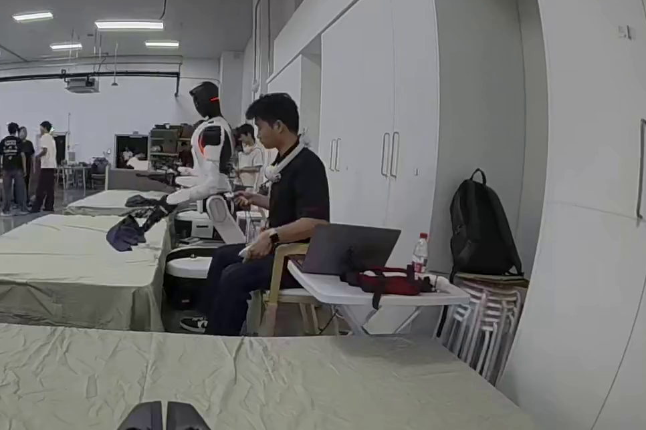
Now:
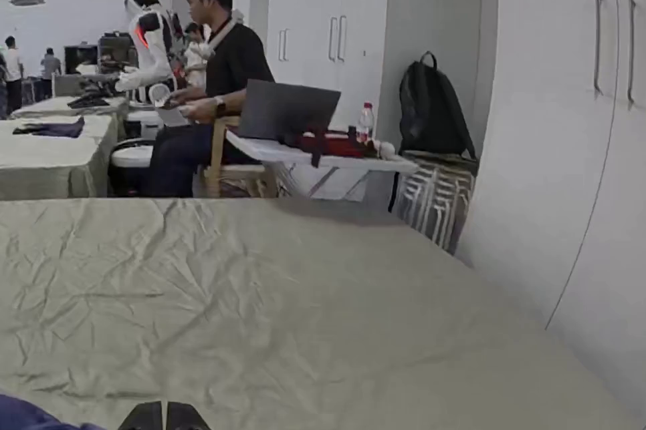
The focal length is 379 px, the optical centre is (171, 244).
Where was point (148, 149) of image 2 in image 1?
[204, 262]
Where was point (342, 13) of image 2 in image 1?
[394, 128]
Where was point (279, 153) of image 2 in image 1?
[341, 295]
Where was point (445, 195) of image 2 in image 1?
[493, 316]
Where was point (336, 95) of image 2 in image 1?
[396, 234]
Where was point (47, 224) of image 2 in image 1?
[122, 362]
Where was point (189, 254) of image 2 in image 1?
[261, 407]
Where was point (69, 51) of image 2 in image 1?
[120, 140]
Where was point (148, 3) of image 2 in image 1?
[210, 115]
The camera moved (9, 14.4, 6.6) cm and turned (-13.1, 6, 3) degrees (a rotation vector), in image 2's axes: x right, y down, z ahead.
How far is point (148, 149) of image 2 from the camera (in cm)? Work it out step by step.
In image 1: (204, 262)
Lens distortion: small
Without the rotation = (204, 262) rotated by (13.1, -6, -3) degrees = (163, 174)
Disparity in y = 174 - 149 = 25 px
Pixels from centre = 174 - 244 = -70 px
Depth = (focal length * move down - pixels from centre * move ahead) / disparity = (379 * 14.4 - (-70) * 6.6) / 25 = (5457.6 - (-462)) / 25 = 5919.6 / 25 = 236.8 cm
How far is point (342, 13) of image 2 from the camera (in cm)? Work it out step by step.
In image 1: (394, 128)
Lens distortion: too large to triangulate
Depth by eye ≈ 173.9 cm
